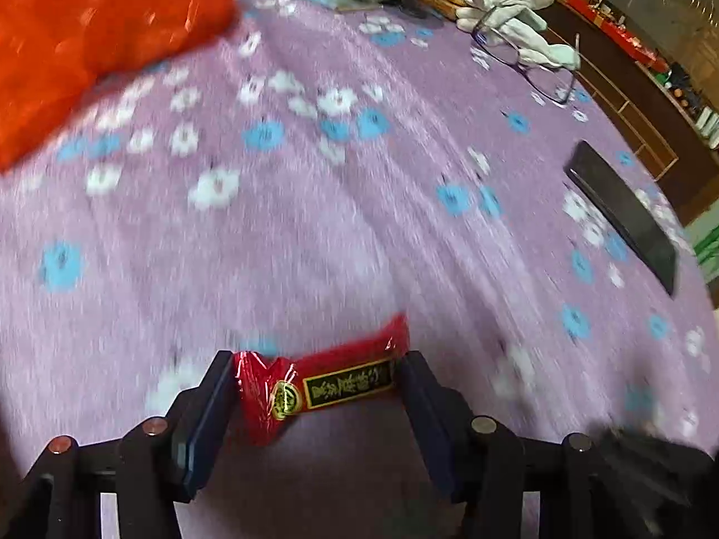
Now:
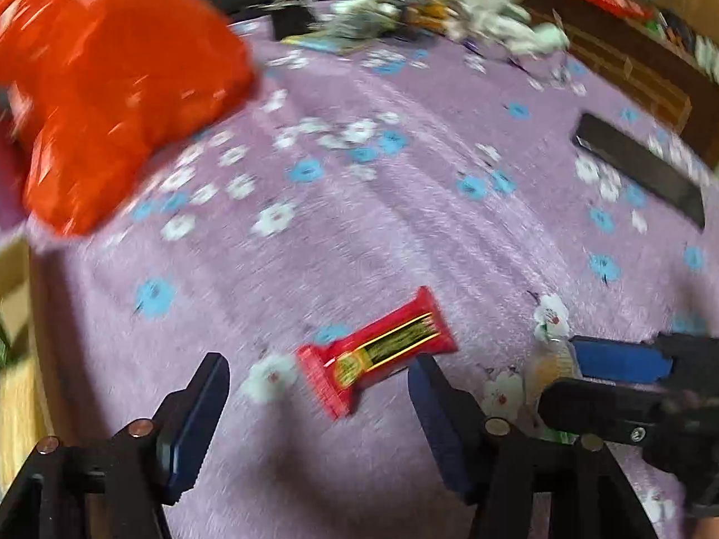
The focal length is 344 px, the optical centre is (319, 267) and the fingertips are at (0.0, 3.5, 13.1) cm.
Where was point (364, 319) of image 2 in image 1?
[304, 343]
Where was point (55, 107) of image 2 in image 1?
out of view
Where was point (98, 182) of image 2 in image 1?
[27, 109]
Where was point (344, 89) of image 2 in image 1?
[331, 50]
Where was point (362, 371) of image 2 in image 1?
[303, 407]
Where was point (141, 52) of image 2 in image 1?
out of view
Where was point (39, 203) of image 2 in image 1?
out of view
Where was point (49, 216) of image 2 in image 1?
out of view
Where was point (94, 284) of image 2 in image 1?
[1, 237]
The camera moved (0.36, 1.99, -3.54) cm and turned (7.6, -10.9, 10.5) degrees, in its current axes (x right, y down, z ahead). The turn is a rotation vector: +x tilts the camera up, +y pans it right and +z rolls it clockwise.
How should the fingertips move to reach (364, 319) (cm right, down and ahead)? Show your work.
Match in image 1: (304, 343)
Lens distortion: small
With the camera's turn undone = (304, 343) rotated by (-7.6, 10.9, -10.5) degrees = (390, 389)
Disparity in y = 389 − 319 = 70 px
Pixels from centre = 389 − 267 = 122 px
Depth = (focal length × move down − pixels from centre × move ahead) ÷ disparity = (344 × 1.99 − 122 × (-3.54)) ÷ 70 = (684.56 − (-431.88)) ÷ 70 = 1116.44 ÷ 70 = 15.9 cm
Right of the camera = (x − centre x) × depth ÷ focal length = (364 − 319) × 15.9 ÷ 344 = 2.1 cm
Down from the camera = (y − centre y) × depth ÷ focal length = (319 − 267) × 15.9 ÷ 344 = 2.4 cm
From the fingertips = (right, down, depth) − fingertips = (2.1, 2.4, 15.9) − (0.0, 3.5, 13.1) = (2.1, -1.1, 2.8) cm
If I closed now, would that point be between the fingertips? no
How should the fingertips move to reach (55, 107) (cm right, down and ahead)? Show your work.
Match in image 1: out of view, so can't triangulate
Depth ≈ 17.3 cm
Right of the camera ≈ -19.1 cm
Down from the camera ≈ -11.6 cm
From the fingertips = (right, down, depth) − fingertips = (-19.1, -11.6, 17.3) − (0.0, 3.5, 13.1) = (-19.1, -15.1, 4.2) cm
If I closed now, would that point be between the fingertips? no
